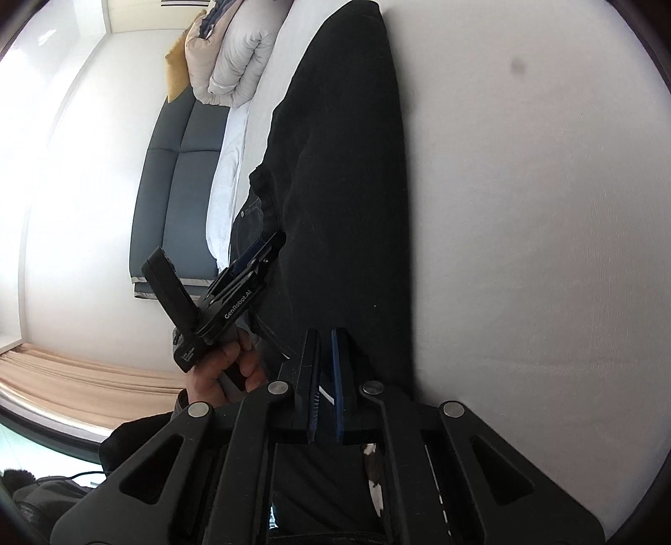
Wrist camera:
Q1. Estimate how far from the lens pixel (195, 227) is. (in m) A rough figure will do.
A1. 1.68 meters.

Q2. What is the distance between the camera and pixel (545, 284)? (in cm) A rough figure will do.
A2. 5 centimeters.

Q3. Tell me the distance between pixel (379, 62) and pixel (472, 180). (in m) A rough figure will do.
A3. 0.09 meters.

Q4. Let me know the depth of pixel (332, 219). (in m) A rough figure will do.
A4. 0.14 meters.

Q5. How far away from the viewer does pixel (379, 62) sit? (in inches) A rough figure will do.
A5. 4 inches.

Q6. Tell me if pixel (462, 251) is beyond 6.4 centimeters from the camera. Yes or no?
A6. Yes.

